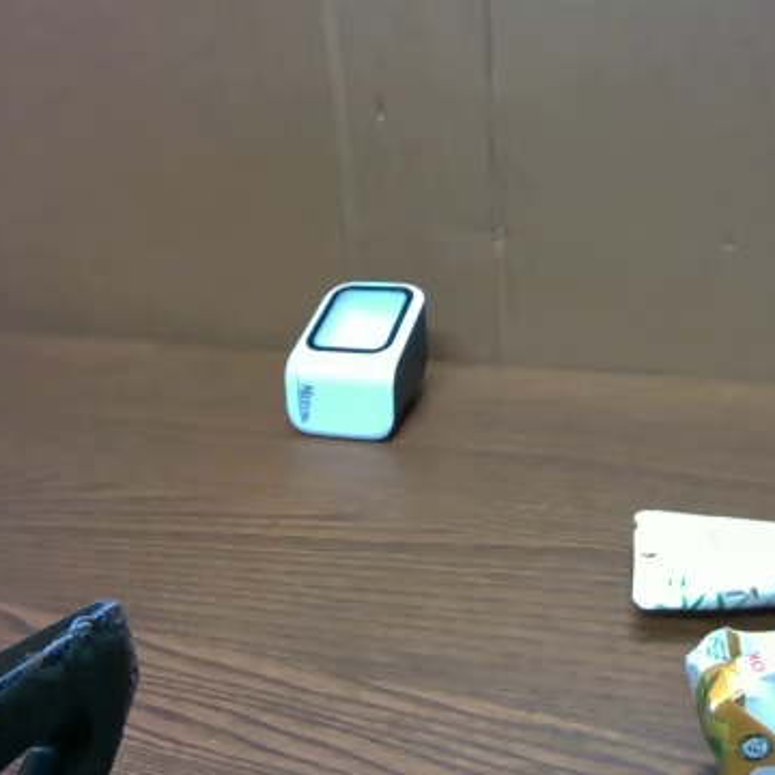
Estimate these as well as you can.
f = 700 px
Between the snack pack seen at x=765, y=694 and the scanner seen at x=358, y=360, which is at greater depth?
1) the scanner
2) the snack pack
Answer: 1)
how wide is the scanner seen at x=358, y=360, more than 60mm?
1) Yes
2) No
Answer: 1)
